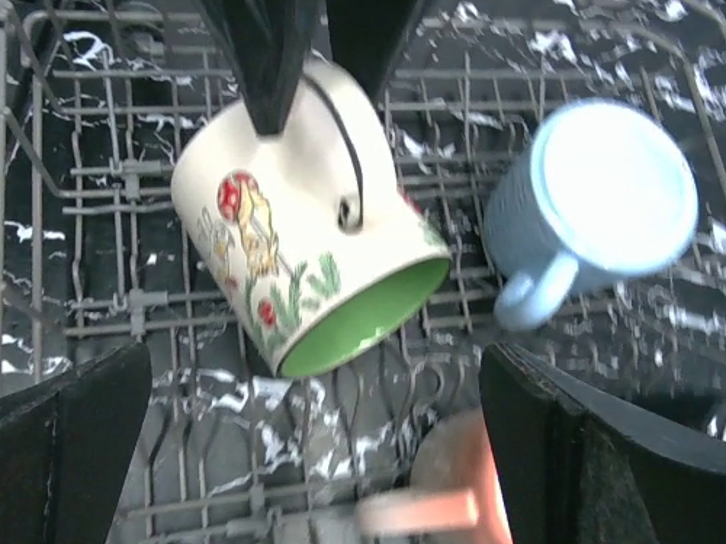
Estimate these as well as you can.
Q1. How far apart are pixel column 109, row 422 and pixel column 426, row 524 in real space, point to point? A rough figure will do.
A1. About 18 centimeters

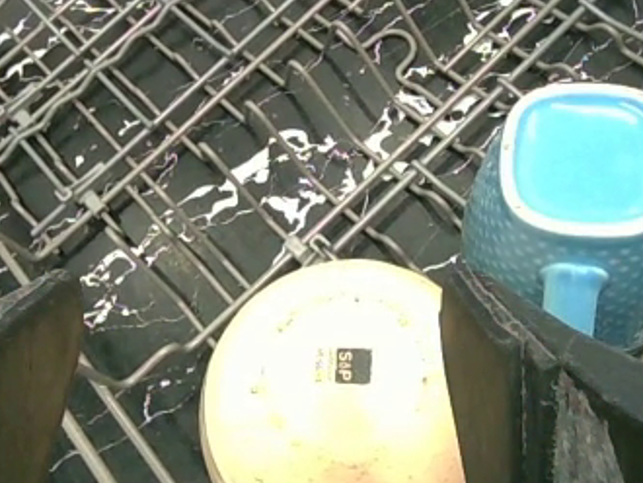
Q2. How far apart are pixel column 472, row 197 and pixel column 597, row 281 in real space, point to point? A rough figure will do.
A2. About 6 centimeters

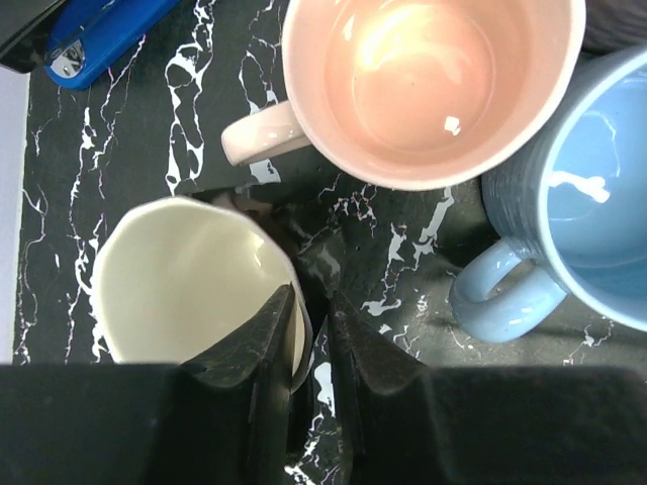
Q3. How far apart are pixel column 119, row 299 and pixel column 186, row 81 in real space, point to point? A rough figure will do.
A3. About 15 centimeters

